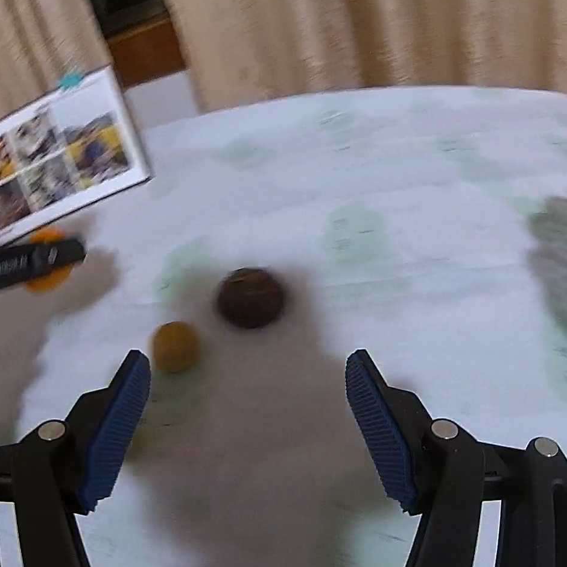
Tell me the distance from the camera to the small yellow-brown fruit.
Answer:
190 millimetres.
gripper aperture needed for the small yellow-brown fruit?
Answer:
roughly 27 millimetres
